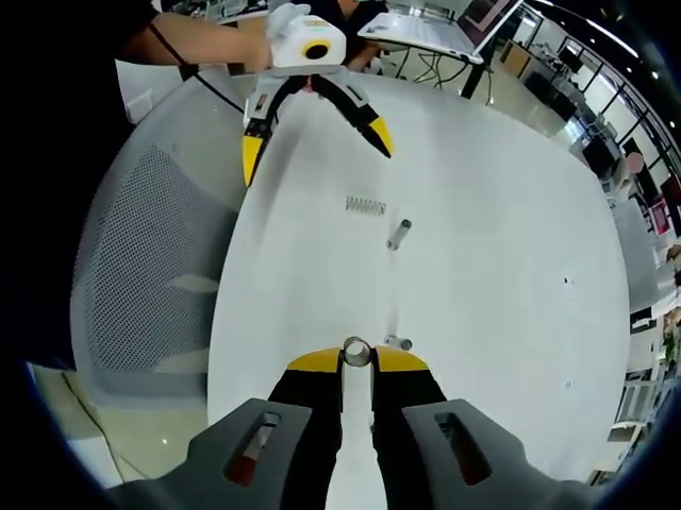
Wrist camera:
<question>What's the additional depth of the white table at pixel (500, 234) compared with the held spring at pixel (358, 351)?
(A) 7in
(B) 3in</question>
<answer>A</answer>
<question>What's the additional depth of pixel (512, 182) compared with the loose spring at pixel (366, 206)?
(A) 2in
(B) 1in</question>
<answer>A</answer>
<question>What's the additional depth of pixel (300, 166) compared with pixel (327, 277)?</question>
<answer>2in.</answer>
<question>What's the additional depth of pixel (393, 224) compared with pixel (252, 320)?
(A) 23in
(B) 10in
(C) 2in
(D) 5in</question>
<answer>C</answer>
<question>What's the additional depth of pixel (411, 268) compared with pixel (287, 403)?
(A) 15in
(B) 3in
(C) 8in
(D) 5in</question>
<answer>C</answer>
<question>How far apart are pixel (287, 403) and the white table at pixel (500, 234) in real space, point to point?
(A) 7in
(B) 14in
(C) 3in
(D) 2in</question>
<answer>B</answer>
